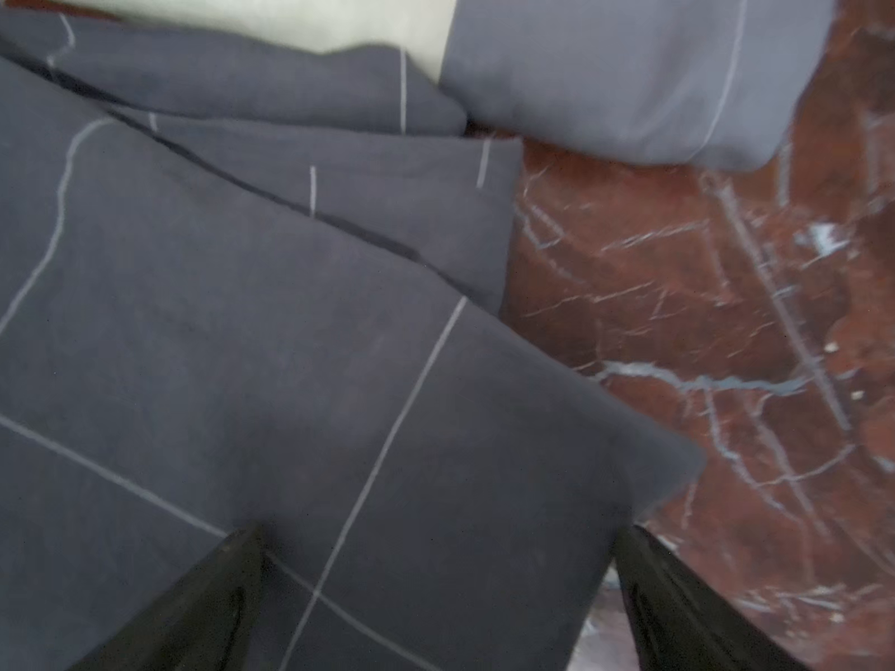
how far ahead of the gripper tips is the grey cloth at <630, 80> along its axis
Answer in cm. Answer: 5.6
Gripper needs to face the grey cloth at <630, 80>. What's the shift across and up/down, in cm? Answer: 5.2 right and 9.9 up
